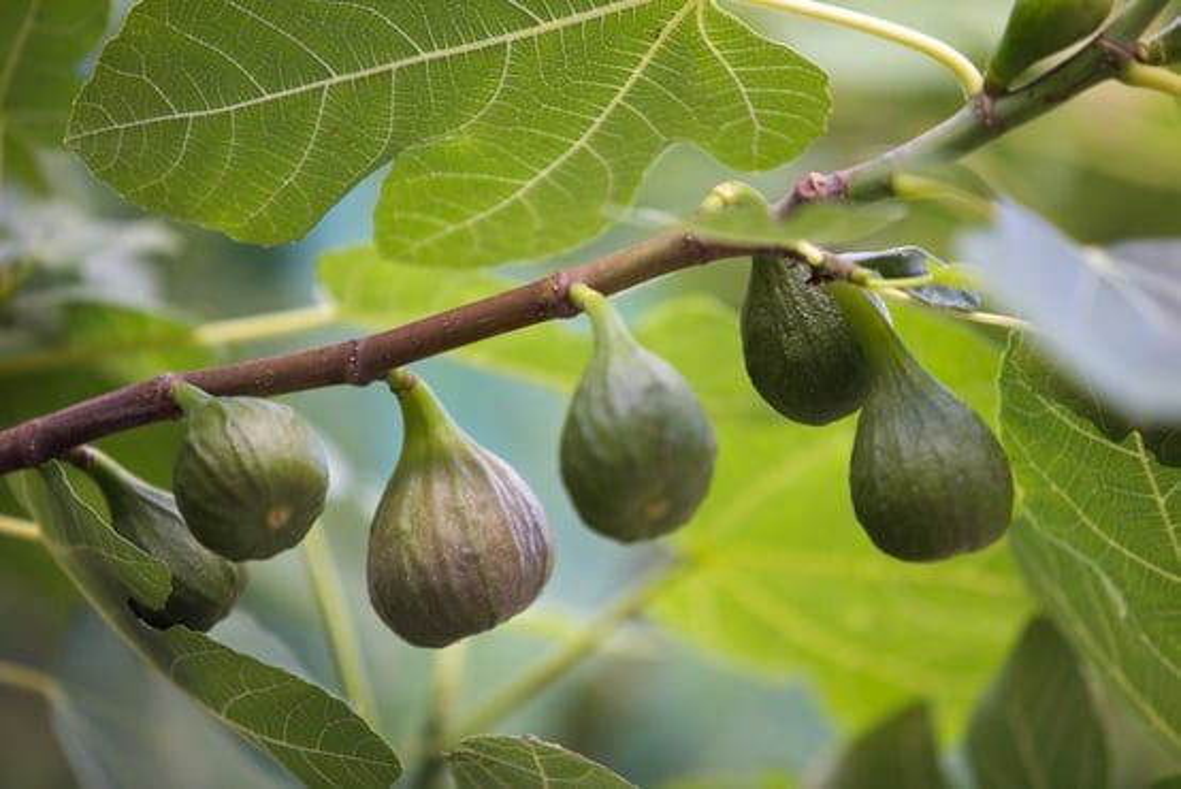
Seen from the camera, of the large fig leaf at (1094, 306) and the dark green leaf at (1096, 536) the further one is the dark green leaf.
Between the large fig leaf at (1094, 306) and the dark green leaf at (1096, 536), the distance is 15.5cm.
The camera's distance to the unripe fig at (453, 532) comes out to 48.4cm.
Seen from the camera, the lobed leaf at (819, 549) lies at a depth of 74.4cm.
